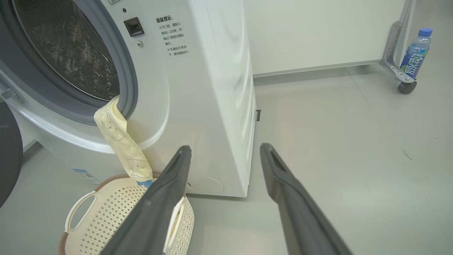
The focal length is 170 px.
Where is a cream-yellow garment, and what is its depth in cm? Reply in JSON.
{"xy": [110, 120], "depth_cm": 36.1}
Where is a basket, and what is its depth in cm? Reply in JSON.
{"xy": [117, 194], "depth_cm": 51.4}
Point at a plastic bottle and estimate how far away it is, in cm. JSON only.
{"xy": [416, 58], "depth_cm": 62.6}
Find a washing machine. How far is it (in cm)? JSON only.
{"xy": [156, 52], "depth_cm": 25.1}
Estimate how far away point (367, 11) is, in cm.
60.7
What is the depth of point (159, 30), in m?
0.21
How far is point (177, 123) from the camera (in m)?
0.32
